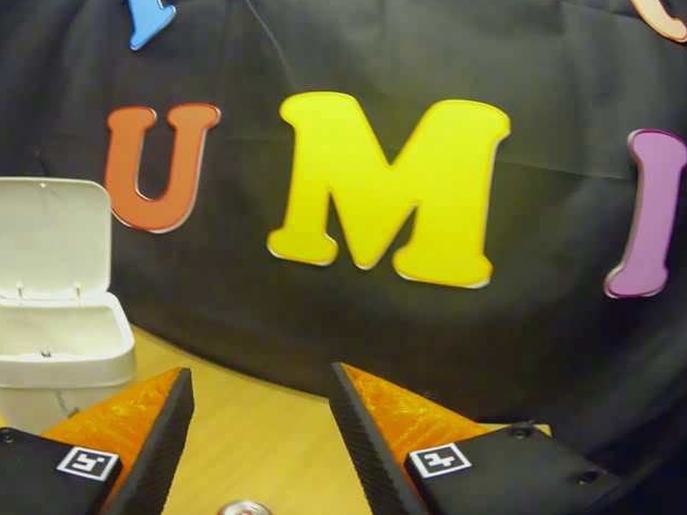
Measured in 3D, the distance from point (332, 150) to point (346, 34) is 9.8 inches.
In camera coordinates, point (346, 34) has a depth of 19.4 inches.
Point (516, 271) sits 19.3 inches from the camera.
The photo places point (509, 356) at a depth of 20.8 inches.
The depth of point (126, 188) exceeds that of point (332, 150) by 3.8 inches.
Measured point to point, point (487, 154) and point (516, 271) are 7.8 inches apart.
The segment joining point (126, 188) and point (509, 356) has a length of 32.5 inches.
